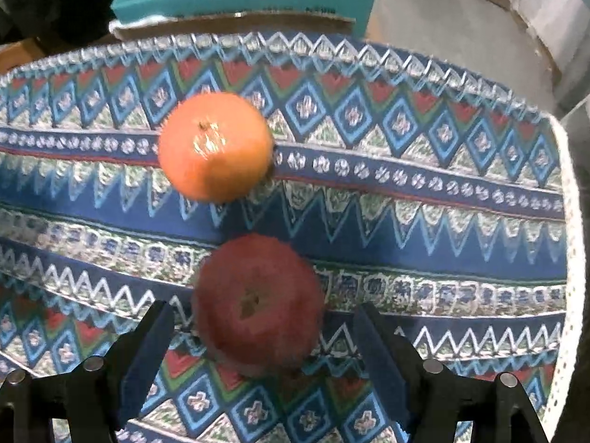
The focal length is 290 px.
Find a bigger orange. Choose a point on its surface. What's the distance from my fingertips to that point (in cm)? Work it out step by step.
Where the fingertips would meet: at (264, 312), depth ≈ 12.9 cm
Bigger orange: at (216, 140), depth ≈ 14.0 cm
Forward = object depth − fingertip depth = 14.0 − 12.9 = 1.1 cm
Right of the fingertips ≈ -2.4 cm
Down from the fingertips ≈ -8.2 cm
Total distance = √(forward² + right² + down²) = √(1.1² + (-2.4)² + (-8.2)²) = 8.6 cm
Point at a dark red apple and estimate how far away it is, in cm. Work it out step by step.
Location: (257, 300)
Opposite edges: (242, 236), (274, 371)
Apparent size = √((274 − 242)² + (371 − 236)²) = 139 px
True size ≈ 6.3 cm
Distance from the camera = focal length × true size ÷ apparent size = 290 × 6.3 ÷ 139 = 13.1 cm
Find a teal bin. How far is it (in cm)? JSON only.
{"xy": [346, 0], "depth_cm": 26.4}
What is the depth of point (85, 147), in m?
0.200
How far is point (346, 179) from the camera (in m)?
0.186
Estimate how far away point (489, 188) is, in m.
0.171
